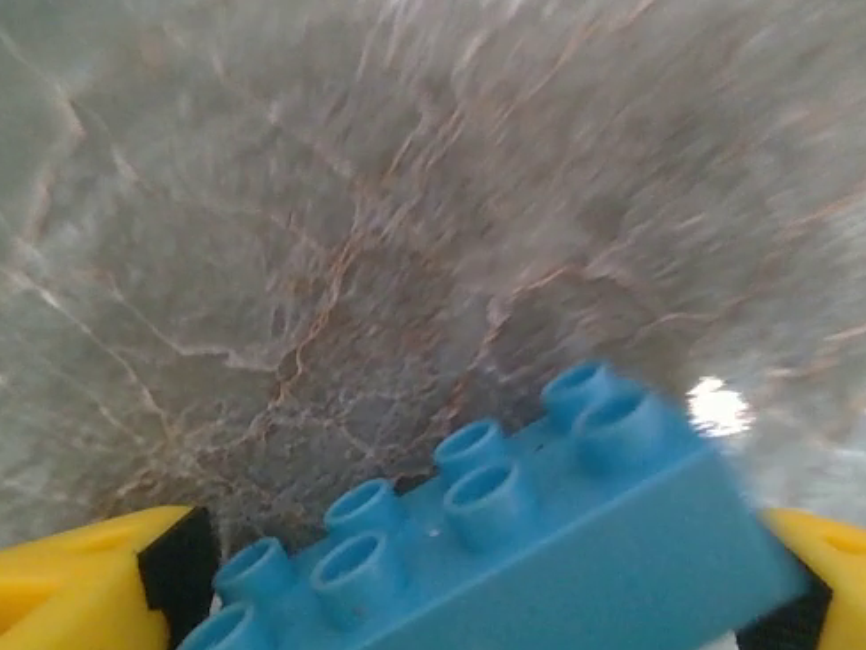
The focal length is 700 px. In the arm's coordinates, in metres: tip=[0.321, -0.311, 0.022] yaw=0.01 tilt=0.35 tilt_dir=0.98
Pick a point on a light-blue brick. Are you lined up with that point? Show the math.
Light-blue brick: pixel (490, 567)
Going straight down, the gripper lands at: (472, 540)
Error right in the image ≈ -0.003 m
Error up in the image ≈ 0.013 m, after correcting for the viewing angle (in raw pixels, the point is below the landing spot)
Image right, in the arm's axes = (cos(yaw), sin(yaw)) = (cos(0.01), sin(0.01)) = (1.000, 0.010)
Image up, in the arm's axes = (-sin(yaw), cos(yaw)) = (-0.010, 1.000)
Move = error right * image right + error up * image up = -0.003 * (1.000, 0.010) + 0.013 * (-0.010, 1.000) = (-0.003, 0.013) m
Target = tip + move = (0.321, -0.311) + (-0.003, 0.013) = (0.318, -0.298) m
Distance to move = sqrt((-0.003)^2 + 0.013^2) = 0.013 m
Lined up (within 0.02 m)? 0.013 < 0.02, so yes
